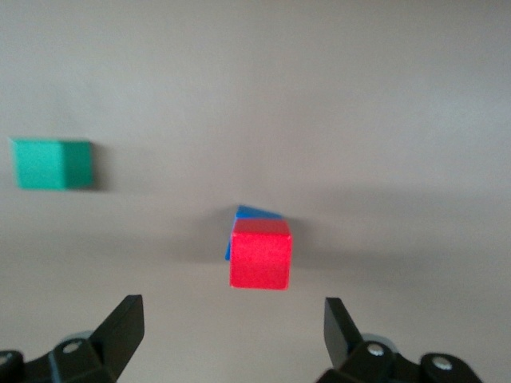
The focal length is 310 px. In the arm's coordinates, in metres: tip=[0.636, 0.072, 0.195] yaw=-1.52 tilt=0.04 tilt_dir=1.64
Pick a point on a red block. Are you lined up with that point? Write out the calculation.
Red block: at (261, 242)
Where the gripper would land: (249, 247)
Gap right in the image ≈ 0.011 m
Gap up in the image ≈ 0.003 m
Image right, in the arm's axes = (cos(yaw), sin(yaw)) = (cos(-1.52), sin(-1.52)) = (0.051, -0.999)
Image up, in the arm's axes = (-sin(yaw), cos(yaw)) = (0.999, 0.051)
Move = gap right × image right + gap up × image up = 0.011 × (0.051, -0.999) + 0.003 × (0.999, 0.051) = (0.004, -0.011) m
Target = tip + move = (0.636, 0.072) + (0.004, -0.011) = (0.640, 0.061) m
Length of the move = √(0.004² + (-0.011)²) = 0.012 m
Lined up (within 0.02 m)? 0.012 < 0.02, so yes
